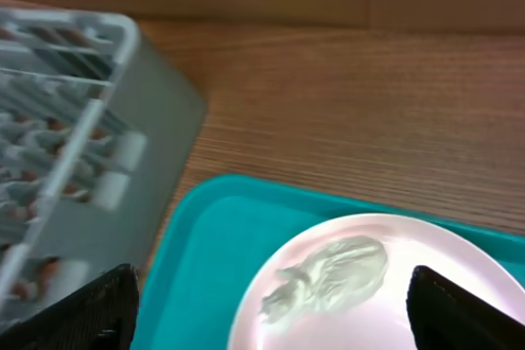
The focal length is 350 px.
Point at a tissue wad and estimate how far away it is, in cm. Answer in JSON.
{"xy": [328, 277], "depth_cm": 21.4}
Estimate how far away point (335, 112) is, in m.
0.292
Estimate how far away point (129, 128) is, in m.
0.246
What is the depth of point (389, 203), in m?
0.252
